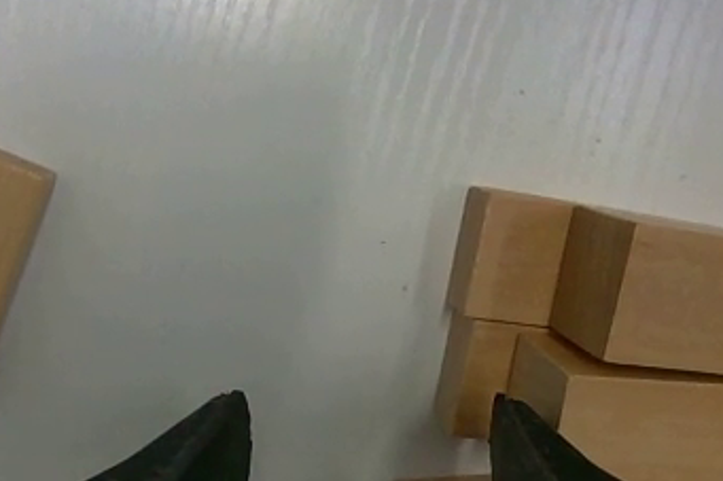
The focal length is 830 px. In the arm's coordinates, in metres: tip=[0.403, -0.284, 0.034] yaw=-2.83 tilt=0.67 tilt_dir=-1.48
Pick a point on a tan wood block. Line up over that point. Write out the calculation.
Tan wood block: pixel (478, 352)
Going straight down, the gripper lands at: (351, 382)
Error right in the image ≈ 0.024 m
Error up in the image ≈ 0.008 m
Image right, in the arm's axes = (cos(yaw), sin(yaw)) = (cos(-2.83), sin(-2.83)) = (-0.952, -0.307)
Image up, in the arm's axes = (-sin(yaw), cos(yaw)) = (0.307, -0.952)
Move = error right · image right + error up · image up = 0.024 · (-0.952, -0.307) + 0.008 · (0.307, -0.952) = (-0.020, -0.015) m
Goal = tip + move = (0.403, -0.284) + (-0.020, -0.015) = (0.383, -0.299) m
Distance to move = √((-0.020)² + (-0.015)²) = 0.025 m
Lined up already (within 0.02 m)? 0.025 ≥ 0.02, so no
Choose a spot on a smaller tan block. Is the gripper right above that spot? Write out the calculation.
Smaller tan block: pixel (512, 240)
Going straight down, the gripper lands at: (351, 382)
Error right in the image ≈ 0.031 m
Error up in the image ≈ 0.030 m
Image right, in the arm's axes = (cos(yaw), sin(yaw)) = (cos(-2.83), sin(-2.83)) = (-0.952, -0.307)
Image up, in the arm's axes = (-sin(yaw), cos(yaw)) = (0.307, -0.952)
Move = error right · image right + error up · image up = 0.031 · (-0.952, -0.307) + 0.030 · (0.307, -0.952) = (-0.020, -0.038) m
Goal = tip + move = (0.403, -0.284) + (-0.020, -0.038) = (0.383, -0.322) m
Distance to move = √((-0.020)² + (-0.038)²) = 0.043 m
Lined up (within 0.02 m)? 0.043 ≥ 0.02, so no
